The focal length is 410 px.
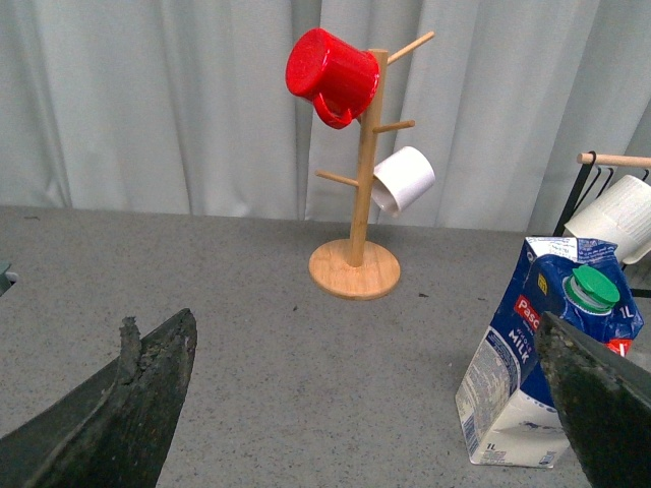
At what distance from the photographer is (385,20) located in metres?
0.53

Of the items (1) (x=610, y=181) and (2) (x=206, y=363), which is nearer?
(2) (x=206, y=363)

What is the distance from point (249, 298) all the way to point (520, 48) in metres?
0.49

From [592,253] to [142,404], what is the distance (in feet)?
1.00

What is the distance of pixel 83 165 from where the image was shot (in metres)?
0.64

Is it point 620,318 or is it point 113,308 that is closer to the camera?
point 620,318

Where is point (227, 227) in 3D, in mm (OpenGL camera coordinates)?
(-157, 37, -658)

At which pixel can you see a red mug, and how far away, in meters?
(328, 70), 0.368 meters

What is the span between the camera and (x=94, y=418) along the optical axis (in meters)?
0.06

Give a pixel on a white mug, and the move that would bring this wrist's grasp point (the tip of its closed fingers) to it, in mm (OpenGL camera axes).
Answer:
(404, 179), offset (87, 104, -393)

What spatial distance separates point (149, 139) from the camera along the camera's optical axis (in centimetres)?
61.7

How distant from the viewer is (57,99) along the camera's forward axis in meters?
0.58

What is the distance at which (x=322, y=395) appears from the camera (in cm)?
40.6

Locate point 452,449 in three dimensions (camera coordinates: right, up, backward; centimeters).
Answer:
(11.6, -18.2, -36.7)

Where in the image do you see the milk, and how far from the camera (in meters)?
(517, 344), 0.316 meters

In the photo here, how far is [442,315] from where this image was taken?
51.4 cm

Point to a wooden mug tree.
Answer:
[359, 203]

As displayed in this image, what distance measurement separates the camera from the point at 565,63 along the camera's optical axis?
554 mm

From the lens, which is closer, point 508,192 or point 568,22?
point 568,22

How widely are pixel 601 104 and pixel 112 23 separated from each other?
696mm

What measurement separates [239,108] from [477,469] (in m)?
0.53
